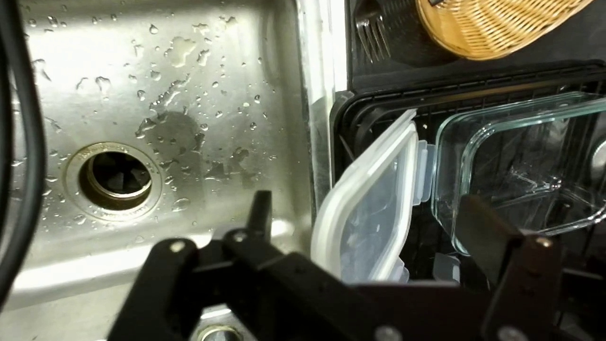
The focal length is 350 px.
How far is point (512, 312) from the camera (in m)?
0.07
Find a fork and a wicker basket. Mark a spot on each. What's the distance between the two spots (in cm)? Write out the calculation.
Fork: pixel (371, 44), depth ≈ 31.3 cm
Wicker basket: pixel (483, 29), depth ≈ 31.6 cm
Difference in the image plane ≈ 10.3 cm
Depth difference = 31.6 − 31.3 = 0.3 cm
Straight-line distance = √(difference in the image plane² + depth difference²) = √(10.3² + 0.3²) = 10.3 cm
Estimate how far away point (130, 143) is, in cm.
44.0
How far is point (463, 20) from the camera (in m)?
0.32
